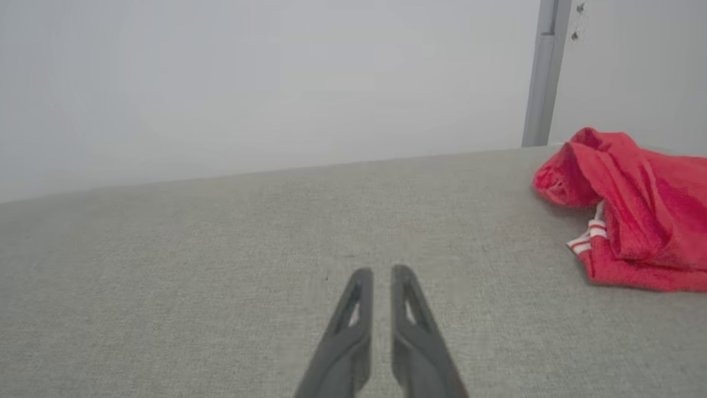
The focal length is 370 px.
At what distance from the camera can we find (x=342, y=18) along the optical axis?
1.735 ft

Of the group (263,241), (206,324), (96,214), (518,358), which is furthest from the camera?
(96,214)

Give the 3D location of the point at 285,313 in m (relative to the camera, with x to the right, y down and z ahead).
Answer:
(-0.046, 0.078, 0.246)

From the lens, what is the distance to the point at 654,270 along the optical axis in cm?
21.7

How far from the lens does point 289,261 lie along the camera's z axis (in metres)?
0.288

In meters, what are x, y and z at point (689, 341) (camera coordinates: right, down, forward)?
(0.192, 0.081, 0.188)

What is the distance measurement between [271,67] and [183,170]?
24.2cm

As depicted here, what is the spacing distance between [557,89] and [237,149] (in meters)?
0.567

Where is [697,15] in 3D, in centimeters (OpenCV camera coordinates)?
(58.0, -31.2, 56.9)

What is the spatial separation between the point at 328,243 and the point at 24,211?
425 mm

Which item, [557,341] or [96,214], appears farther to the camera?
[96,214]

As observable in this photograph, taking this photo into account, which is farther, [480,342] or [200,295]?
[200,295]

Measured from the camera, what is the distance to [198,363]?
0.738 ft

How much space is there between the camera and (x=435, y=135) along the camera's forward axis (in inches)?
24.24

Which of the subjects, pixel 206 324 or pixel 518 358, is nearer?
pixel 518 358

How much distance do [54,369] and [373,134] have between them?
1.620 feet

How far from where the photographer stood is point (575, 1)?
0.562m

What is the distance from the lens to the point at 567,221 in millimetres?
288

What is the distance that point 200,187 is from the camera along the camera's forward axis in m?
0.428

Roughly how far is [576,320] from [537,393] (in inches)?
2.24

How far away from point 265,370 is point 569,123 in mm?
674

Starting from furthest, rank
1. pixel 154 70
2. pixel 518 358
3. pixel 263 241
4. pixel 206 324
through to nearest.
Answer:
pixel 154 70, pixel 263 241, pixel 206 324, pixel 518 358

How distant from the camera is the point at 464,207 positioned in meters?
0.320
